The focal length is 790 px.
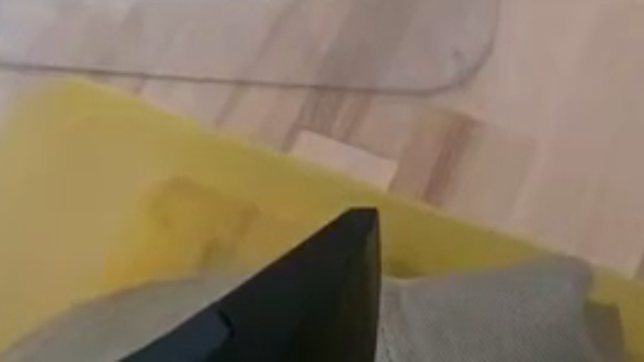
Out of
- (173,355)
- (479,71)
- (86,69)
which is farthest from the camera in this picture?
(86,69)

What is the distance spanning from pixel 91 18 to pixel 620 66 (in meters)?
0.189

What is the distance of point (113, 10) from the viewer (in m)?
0.266

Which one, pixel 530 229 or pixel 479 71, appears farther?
pixel 479 71

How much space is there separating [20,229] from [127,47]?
0.273 feet

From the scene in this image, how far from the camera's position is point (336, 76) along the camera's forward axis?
313 mm

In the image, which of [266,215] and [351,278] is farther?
[266,215]

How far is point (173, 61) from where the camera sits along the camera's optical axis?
0.316m

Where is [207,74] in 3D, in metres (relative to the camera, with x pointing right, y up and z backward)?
(-0.044, 0.043, -0.324)

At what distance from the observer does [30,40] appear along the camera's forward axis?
314 millimetres

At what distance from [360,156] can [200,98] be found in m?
0.073

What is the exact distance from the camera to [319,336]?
7.8 centimetres

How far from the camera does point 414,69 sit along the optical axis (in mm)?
305

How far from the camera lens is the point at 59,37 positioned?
307 millimetres

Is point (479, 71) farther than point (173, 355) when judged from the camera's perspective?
Yes

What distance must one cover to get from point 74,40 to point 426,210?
0.144m

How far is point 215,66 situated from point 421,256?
10.9cm

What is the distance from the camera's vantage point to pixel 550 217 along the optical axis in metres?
0.271

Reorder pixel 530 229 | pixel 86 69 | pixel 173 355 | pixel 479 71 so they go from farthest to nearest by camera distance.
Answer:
pixel 86 69
pixel 479 71
pixel 530 229
pixel 173 355

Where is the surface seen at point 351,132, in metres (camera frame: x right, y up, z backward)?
(0.012, 0.019, -0.303)

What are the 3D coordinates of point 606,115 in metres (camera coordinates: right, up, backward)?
(0.104, 0.024, -0.277)

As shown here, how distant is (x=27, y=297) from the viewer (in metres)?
0.318

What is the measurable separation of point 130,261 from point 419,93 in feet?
0.408
